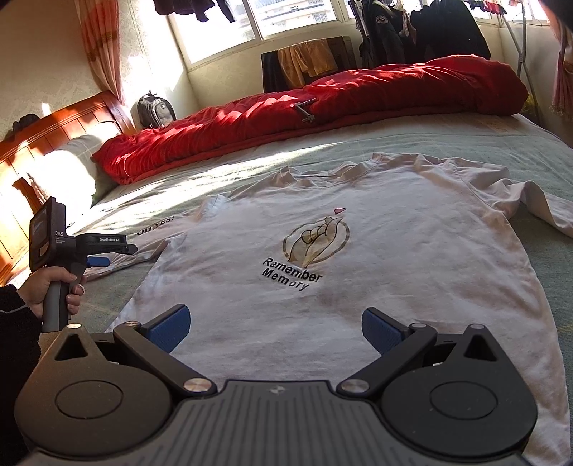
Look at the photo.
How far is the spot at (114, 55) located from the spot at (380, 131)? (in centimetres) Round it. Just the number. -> 168
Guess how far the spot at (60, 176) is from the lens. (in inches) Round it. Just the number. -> 34
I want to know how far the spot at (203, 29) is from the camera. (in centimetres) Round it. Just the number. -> 189
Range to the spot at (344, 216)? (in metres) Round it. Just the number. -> 0.32
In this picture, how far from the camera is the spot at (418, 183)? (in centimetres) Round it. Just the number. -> 33
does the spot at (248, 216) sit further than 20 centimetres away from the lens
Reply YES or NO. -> YES
